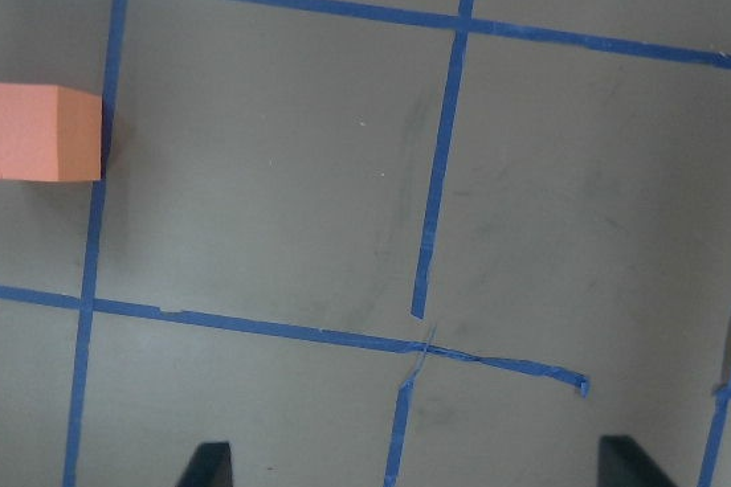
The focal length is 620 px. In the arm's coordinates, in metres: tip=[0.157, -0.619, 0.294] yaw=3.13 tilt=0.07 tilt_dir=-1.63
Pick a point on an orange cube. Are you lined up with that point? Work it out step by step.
Orange cube: at (28, 131)
Going straight down, the gripper lands at: (384, 297)
Error right in the picture ≈ -0.222 m
Error up in the picture ≈ 0.119 m
Picture right, in the arm's axes = (cos(yaw), sin(yaw)) = (cos(3.13), sin(3.13)) = (-1.000, 0.012)
Picture up, in the arm's axes = (-sin(yaw), cos(yaw)) = (-0.012, -1.000)
Move = error right × picture right + error up × picture up = -0.222 × (-1.000, 0.012) + 0.119 × (-0.012, -1.000) = (0.221, -0.122) m
New position = tip + move = (0.157, -0.619) + (0.221, -0.122) = (0.378, -0.741) m
Length of the move = √(0.221² + (-0.122)²) = 0.252 m
Lined up (within 0.02 m)? 0.252 ≥ 0.02, so no
